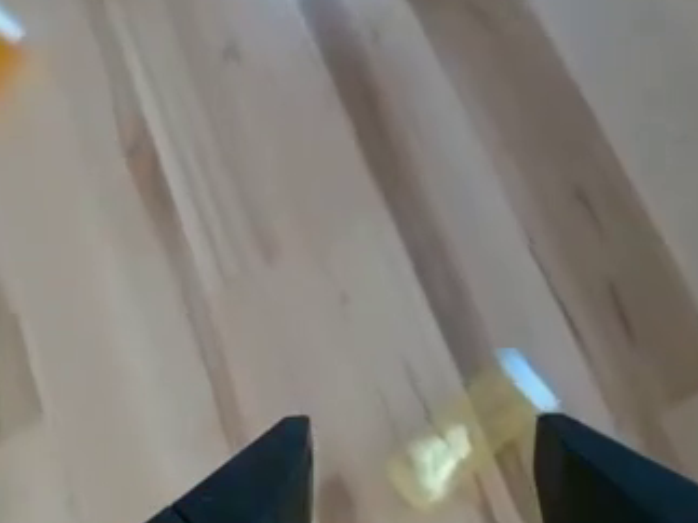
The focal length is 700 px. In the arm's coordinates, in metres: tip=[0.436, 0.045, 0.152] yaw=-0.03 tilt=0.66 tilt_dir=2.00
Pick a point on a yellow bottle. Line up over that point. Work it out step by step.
Yellow bottle: pixel (461, 448)
Going straight down, the gripper lands at: (537, 465)
Error right in the image ≈ -0.026 m
Error up in the image ≈ 0.005 m
Image right, in the arm's axes = (cos(yaw), sin(yaw)) = (cos(-0.03), sin(-0.03)) = (1.000, -0.030)
Image up, in the arm's axes = (-sin(yaw), cos(yaw)) = (0.030, 1.000)
Move = error right × image right + error up × image up = -0.026 × (1.000, -0.030) + 0.005 × (0.030, 1.000) = (-0.026, 0.006) m
Goal = tip + move = (0.436, 0.045) + (-0.026, 0.006) = (0.410, 0.051) m
Distance to move = √((-0.026)² + 0.006²) = 0.027 m
Lined up already (within 0.02 m)? 0.027 ≥ 0.02, so no
